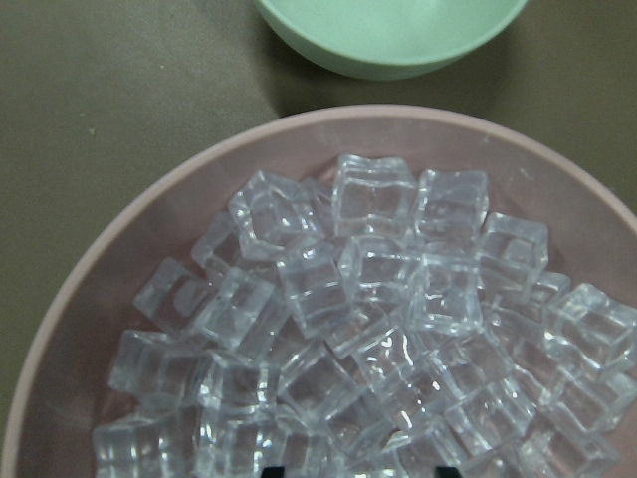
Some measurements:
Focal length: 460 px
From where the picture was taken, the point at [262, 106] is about 0.230 m away.
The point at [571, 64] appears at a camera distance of 0.246 m.
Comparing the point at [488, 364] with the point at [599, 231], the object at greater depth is the point at [488, 364].
